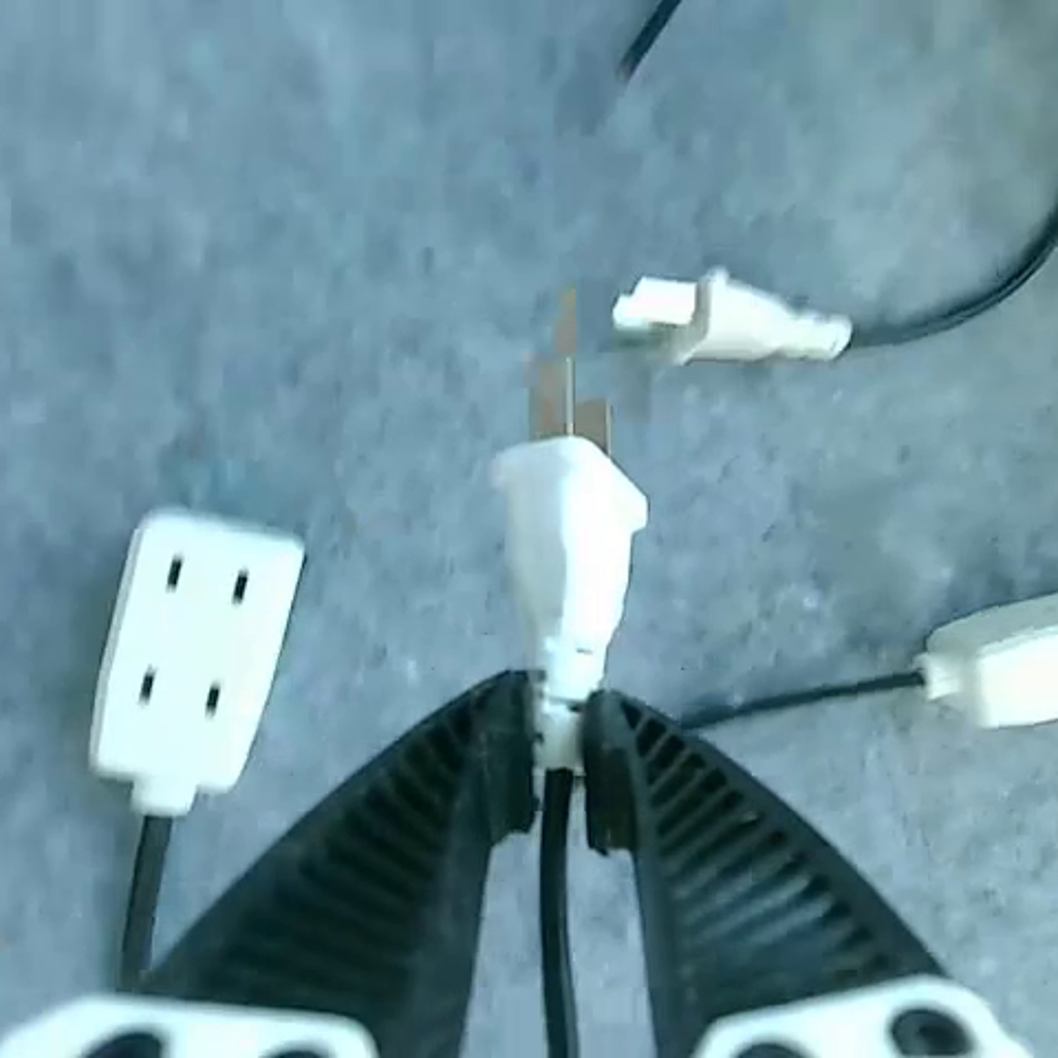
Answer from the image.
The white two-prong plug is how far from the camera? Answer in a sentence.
By my estimate, the white two-prong plug is 13.3 cm from the camera.
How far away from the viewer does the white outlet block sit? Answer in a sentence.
From where the picture was taken, the white outlet block is about 18.6 cm away.
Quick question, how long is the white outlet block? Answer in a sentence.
From one end to the other, the white outlet block is roughly 6.0 cm.
